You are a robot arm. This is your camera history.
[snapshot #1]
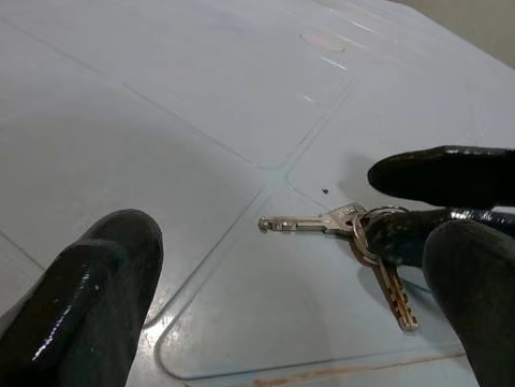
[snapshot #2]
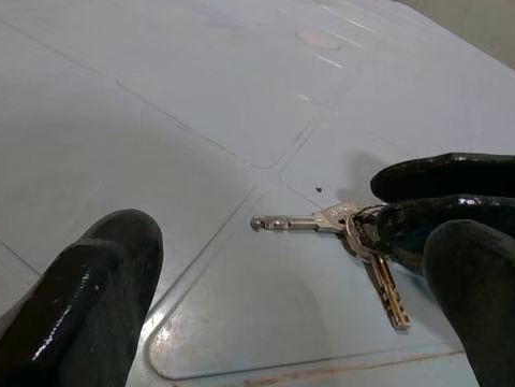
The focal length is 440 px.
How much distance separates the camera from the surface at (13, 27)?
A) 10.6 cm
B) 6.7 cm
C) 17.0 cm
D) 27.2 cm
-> D) 27.2 cm
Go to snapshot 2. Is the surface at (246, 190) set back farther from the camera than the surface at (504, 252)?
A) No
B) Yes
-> B) Yes
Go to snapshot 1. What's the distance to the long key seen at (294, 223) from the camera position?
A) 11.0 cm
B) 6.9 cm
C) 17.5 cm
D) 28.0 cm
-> C) 17.5 cm
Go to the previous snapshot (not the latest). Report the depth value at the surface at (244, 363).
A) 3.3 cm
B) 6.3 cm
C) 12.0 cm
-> C) 12.0 cm
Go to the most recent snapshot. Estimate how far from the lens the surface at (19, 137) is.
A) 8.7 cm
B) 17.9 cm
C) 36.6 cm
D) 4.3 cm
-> B) 17.9 cm
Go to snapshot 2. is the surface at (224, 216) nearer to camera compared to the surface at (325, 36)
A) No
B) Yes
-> B) Yes
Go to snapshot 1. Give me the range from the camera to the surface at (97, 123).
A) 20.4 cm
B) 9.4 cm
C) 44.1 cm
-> A) 20.4 cm
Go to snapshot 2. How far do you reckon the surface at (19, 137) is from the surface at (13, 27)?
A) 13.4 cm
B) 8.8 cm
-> A) 13.4 cm
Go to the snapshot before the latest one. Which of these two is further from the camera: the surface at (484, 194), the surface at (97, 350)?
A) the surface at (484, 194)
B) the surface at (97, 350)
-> A) the surface at (484, 194)
